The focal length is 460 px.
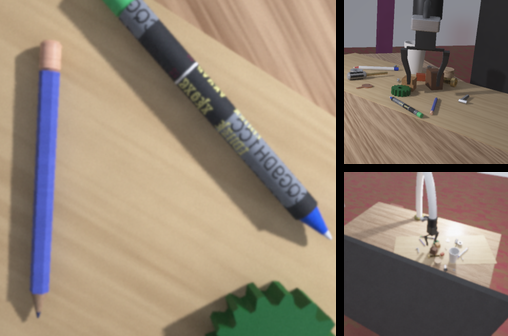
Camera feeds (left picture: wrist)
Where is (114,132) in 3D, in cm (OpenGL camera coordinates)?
(-1.9, 1.3, -16.5)

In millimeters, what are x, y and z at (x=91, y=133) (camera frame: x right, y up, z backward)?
(-27, 12, -165)

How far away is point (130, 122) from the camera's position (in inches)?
6.52

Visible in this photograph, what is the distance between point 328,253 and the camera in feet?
0.574

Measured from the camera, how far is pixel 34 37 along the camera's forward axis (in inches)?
6.33

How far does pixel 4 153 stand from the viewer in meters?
0.163

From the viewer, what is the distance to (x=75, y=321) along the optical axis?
0.170 meters

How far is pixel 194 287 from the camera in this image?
17.3 centimetres

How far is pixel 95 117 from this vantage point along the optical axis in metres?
0.164

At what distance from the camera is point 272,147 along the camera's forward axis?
0.558 ft

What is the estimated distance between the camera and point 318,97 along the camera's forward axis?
171mm
